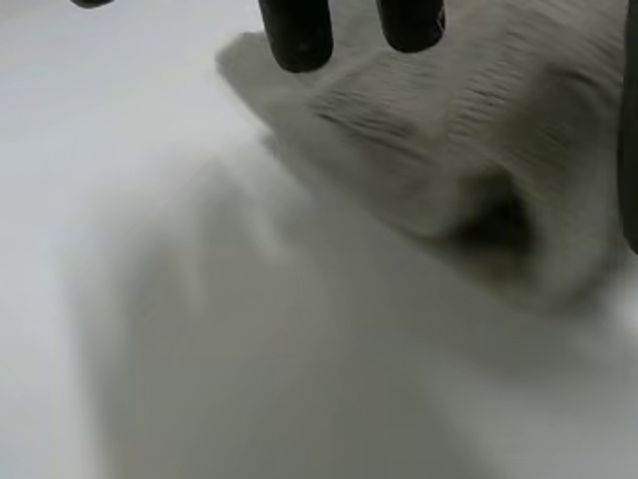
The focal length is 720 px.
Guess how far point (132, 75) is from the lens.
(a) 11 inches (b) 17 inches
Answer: b
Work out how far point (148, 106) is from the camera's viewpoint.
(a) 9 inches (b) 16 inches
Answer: b
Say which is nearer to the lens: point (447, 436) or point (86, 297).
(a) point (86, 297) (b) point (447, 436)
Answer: b
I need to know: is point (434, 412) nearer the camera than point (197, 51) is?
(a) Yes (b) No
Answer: a
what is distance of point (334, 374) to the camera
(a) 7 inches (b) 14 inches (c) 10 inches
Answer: c
